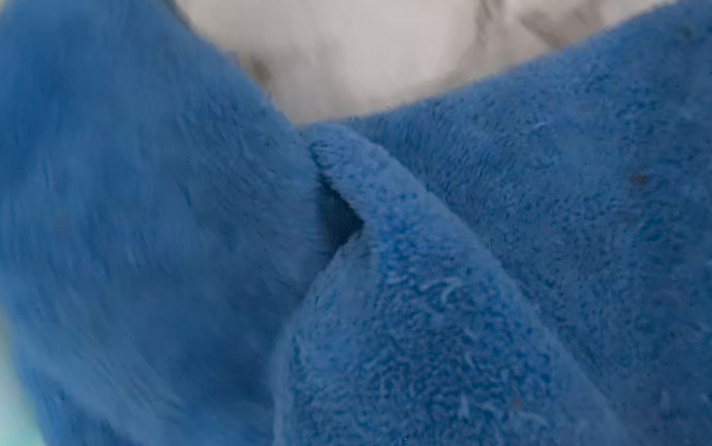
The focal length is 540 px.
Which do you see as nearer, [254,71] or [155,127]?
[155,127]

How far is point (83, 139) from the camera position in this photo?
0.455 feet

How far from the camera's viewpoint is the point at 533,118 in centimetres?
14.4

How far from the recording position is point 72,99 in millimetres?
141

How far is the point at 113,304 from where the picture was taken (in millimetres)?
130

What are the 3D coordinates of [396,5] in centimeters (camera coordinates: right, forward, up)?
(1.5, 18.1, 6.8)

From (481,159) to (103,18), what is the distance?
10.2 cm

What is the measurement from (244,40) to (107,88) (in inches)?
2.72

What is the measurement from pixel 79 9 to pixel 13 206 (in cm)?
4.8

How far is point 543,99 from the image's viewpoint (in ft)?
0.47

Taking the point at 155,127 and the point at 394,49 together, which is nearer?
the point at 155,127

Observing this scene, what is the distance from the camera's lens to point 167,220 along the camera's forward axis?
0.433ft

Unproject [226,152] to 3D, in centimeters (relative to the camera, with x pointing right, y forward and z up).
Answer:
(-3.0, 13.4, 1.6)

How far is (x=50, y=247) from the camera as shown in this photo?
0.440 ft

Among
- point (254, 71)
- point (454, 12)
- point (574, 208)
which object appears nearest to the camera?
point (574, 208)

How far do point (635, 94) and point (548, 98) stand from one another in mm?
23

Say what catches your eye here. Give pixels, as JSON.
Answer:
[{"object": "bunched blue rag", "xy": [482, 281]}]

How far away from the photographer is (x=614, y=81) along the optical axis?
0.13m
